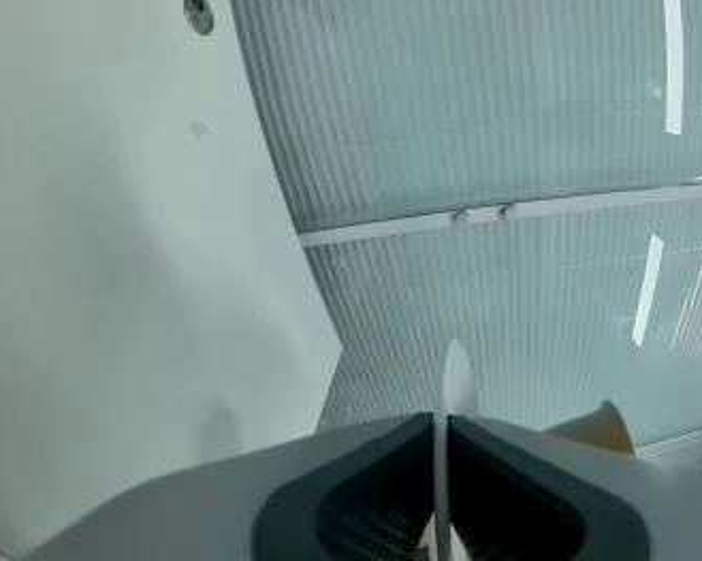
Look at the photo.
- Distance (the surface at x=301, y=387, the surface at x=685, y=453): 169 cm
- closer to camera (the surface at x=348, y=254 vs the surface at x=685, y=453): the surface at x=348, y=254
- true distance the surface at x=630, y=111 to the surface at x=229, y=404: 84 cm
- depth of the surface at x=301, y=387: 61 cm
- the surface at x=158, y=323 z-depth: 36 cm
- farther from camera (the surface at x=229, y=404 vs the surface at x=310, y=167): the surface at x=310, y=167
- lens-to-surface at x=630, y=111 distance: 41 cm
